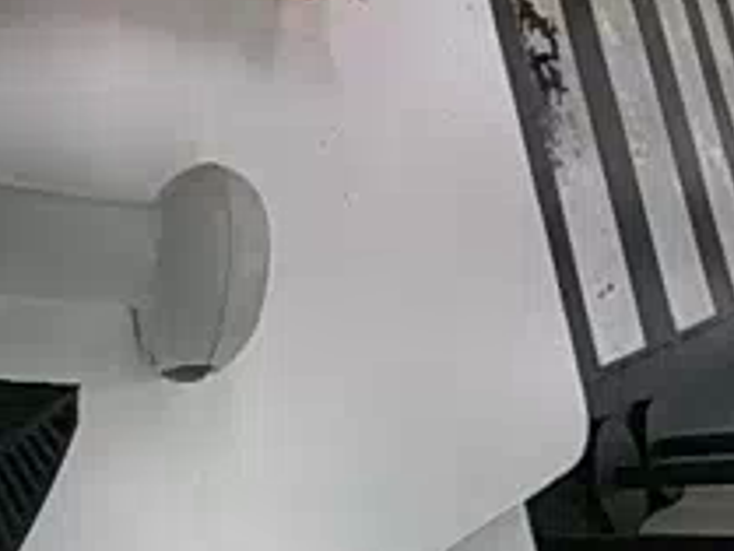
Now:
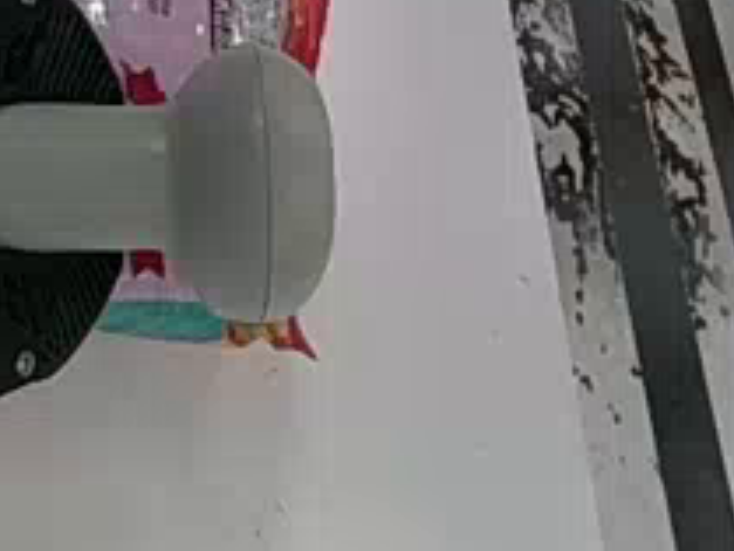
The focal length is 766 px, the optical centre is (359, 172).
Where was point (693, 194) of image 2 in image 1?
[548, 50]
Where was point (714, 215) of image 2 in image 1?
[566, 70]
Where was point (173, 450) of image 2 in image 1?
[268, 77]
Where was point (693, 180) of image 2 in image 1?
[547, 38]
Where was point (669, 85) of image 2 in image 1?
out of view
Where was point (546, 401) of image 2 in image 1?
[497, 101]
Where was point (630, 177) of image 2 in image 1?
hidden
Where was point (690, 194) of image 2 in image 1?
[545, 50]
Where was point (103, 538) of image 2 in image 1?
[236, 125]
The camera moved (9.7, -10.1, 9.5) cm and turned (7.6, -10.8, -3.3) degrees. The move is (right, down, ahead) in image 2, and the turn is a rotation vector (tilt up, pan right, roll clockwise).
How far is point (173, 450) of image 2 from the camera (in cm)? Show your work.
Match in image 1: (268, 77)
Lens distortion: small
With the camera's turn undone = (268, 77) rotated by (-7.6, 10.8, 3.3) degrees = (416, 179)
Disparity in y = 179 - 450 = -271 px
Pixels from centre = 179 - 172 = 7 px
Depth = (focal length × move down - pixels from centre × move ahead) / disparity = (766 × (-10.1) - 7 × 9.5) / (-271) = (-7736.6 - 66.5) / (-271) = -7803.1 / (-271) = 28.8 cm
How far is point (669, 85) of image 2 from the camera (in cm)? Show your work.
Match in image 1: out of view, so can't triangulate
Depth ≈ 250.5 cm
